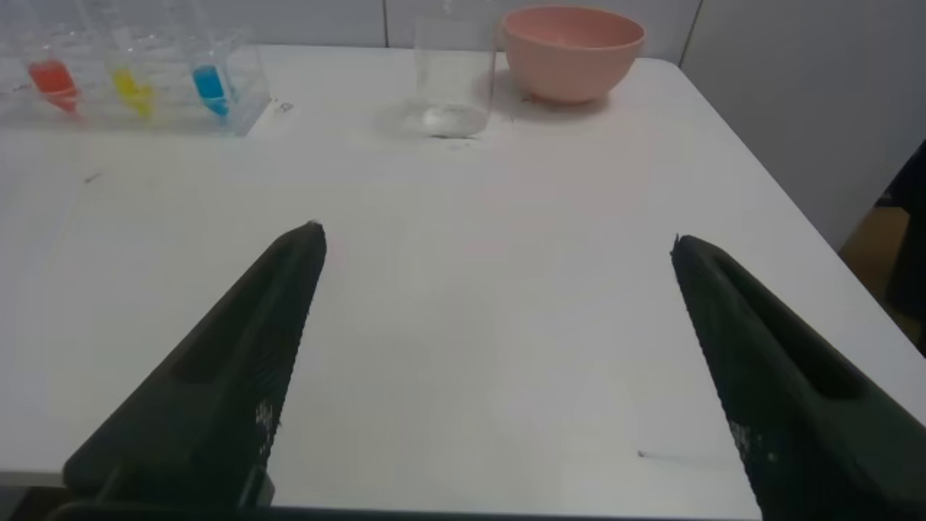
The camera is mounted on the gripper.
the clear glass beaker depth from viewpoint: 16.4 inches
